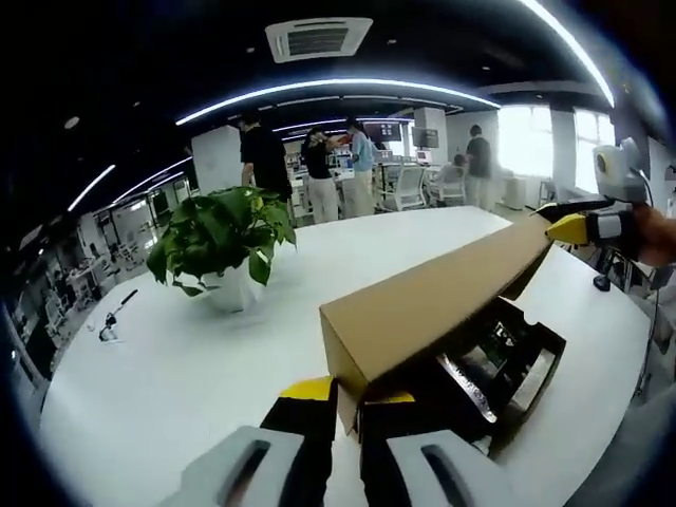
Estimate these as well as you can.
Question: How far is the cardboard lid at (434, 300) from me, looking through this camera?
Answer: Approximately 96 mm.

